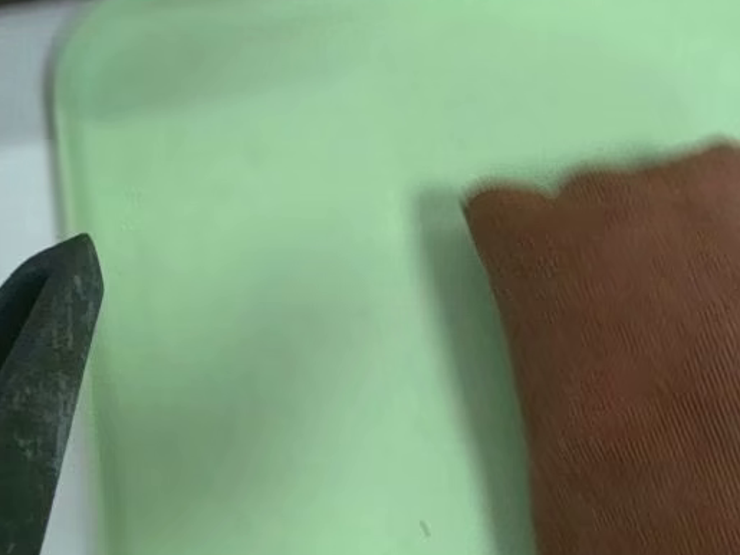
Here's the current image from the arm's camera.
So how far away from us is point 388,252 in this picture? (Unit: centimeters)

28.2 centimeters

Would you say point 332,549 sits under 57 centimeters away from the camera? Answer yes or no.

yes

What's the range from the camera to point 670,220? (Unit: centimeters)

23.1 centimeters

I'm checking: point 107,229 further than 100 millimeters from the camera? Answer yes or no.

yes

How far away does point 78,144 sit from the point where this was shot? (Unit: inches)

11.3 inches

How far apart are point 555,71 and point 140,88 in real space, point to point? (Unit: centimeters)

13.2 centimeters

